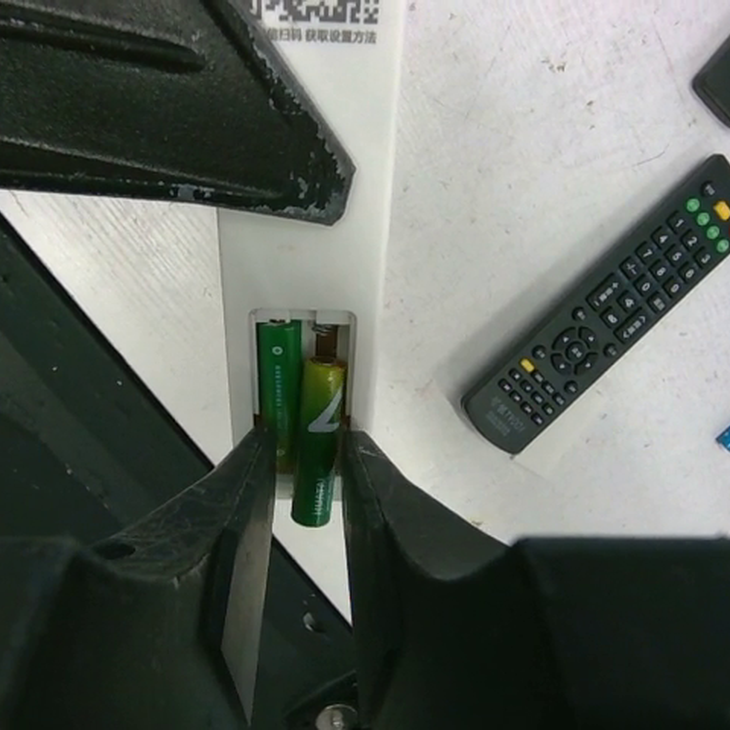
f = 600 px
**Question:** After img = np.fliplr(img), which side of the long black plastic remote is the green battery at (323,388) on, left or right?
Options: right | left
**Answer:** right

**Question:** Nudge the green battery at (323,388) a little leftward in the picture: are the long black plastic remote and the green battery at (323,388) then further apart or closer together?
Options: closer together | further apart
**Answer:** further apart

**Question:** If a robot cleared objects in order of distance from the camera, farthest first, would the long black plastic remote be cleared before the green battery at (323,388)?
Options: no | yes
**Answer:** yes

